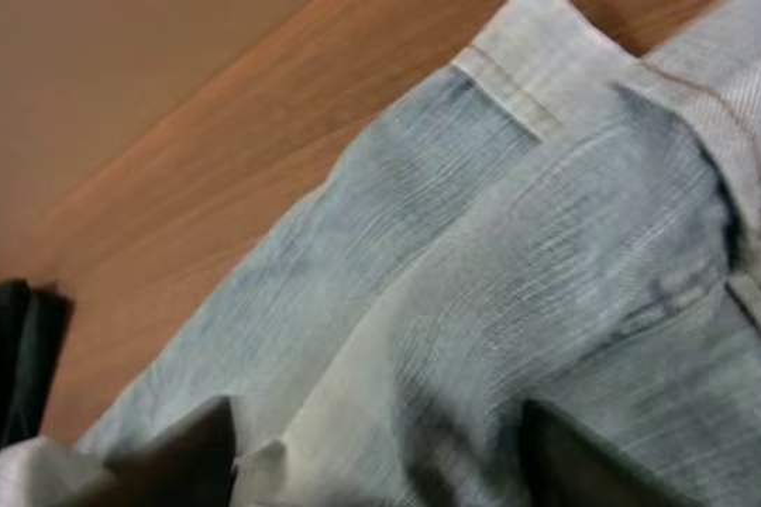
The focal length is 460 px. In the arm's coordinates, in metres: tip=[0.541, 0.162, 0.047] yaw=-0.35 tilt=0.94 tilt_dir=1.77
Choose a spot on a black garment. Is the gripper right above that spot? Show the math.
Black garment: at (3, 321)
Spot straight below the gripper: (479, 417)
Offset right in the picture ≈ -0.415 m
Offset up in the picture ≈ 0.067 m
Picture right, in the arm's axes = (cos(yaw), sin(yaw)) = (cos(-0.35), sin(-0.35)) = (0.939, -0.343)
Picture up, in the arm's axes = (-sin(yaw), cos(yaw)) = (0.343, 0.939)
Move = offset right × picture right + offset up × picture up = -0.415 × (0.939, -0.343) + 0.067 × (0.343, 0.939) = (-0.367, 0.205) m
Goal = tip + move = (0.541, 0.162) + (-0.367, 0.205) = (0.174, 0.367) m
Distance to move = √((-0.367)² + 0.205²) = 0.420 m
Lined up (within 0.02 m)? 0.420 ≥ 0.02, so no
